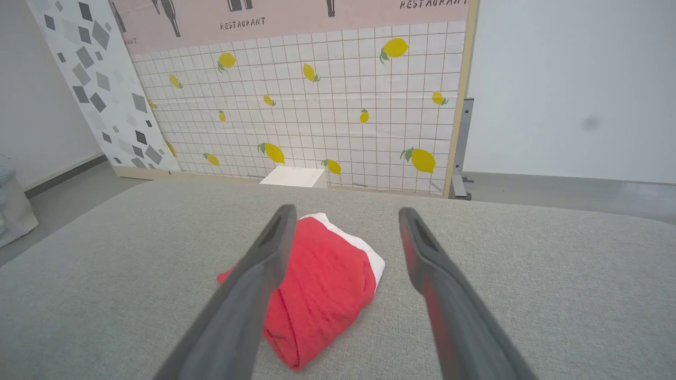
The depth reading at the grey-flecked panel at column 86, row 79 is 45.8 in.
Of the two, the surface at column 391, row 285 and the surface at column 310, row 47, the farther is the surface at column 310, row 47.
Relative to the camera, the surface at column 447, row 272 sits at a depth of 3.0 in.
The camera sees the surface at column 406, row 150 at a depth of 35.4 in.
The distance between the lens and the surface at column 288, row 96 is 36.4 in.
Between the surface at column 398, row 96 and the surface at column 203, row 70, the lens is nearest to the surface at column 398, row 96.
